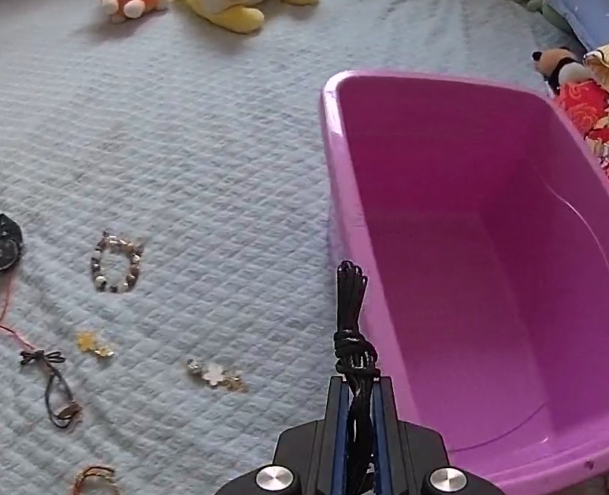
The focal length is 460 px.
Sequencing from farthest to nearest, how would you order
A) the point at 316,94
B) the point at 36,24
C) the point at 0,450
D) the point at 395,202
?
the point at 36,24 > the point at 316,94 > the point at 395,202 > the point at 0,450

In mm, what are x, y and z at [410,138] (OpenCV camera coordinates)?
(104, -111, 442)

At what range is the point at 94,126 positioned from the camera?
577 mm

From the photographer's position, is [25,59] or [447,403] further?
[25,59]

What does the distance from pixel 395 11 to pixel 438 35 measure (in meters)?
0.105

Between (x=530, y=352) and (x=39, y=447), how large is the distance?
1.692 ft

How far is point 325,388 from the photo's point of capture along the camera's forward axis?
1.352 feet

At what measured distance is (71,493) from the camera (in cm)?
33.4

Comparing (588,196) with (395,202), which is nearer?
(588,196)

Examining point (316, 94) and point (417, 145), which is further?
point (316, 94)

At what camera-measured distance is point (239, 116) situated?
601 millimetres

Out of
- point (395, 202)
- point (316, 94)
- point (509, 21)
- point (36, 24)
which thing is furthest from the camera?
point (509, 21)

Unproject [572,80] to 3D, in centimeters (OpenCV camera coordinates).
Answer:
(46.3, -30.7, 66.9)

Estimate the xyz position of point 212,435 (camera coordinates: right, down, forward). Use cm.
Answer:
(-8.6, 16.6, 37.8)

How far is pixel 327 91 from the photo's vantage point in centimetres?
36.7

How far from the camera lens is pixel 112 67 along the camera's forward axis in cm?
64.7

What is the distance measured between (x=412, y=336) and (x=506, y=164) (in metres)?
0.219

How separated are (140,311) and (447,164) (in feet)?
1.177

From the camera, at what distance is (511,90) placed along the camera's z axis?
0.405m

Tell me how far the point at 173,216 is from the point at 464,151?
329 mm

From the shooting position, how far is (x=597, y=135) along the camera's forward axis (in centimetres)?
43.2

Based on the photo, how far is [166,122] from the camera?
585mm

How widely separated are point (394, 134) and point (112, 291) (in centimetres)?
32.8
